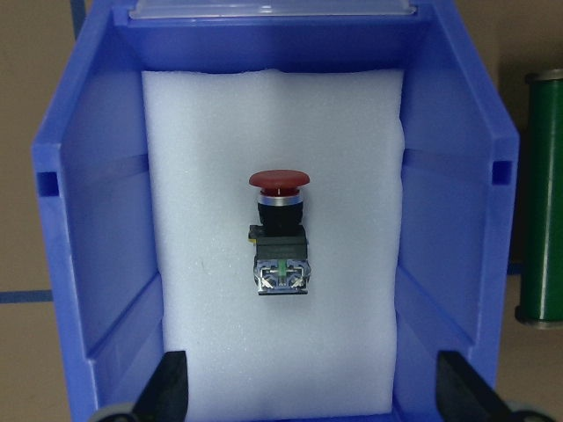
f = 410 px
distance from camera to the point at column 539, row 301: 263 millimeters
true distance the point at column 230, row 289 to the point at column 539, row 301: 206 millimeters
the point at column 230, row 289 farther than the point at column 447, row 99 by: 85 millimeters
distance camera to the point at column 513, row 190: 173 millimeters
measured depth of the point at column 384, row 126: 273 millimeters
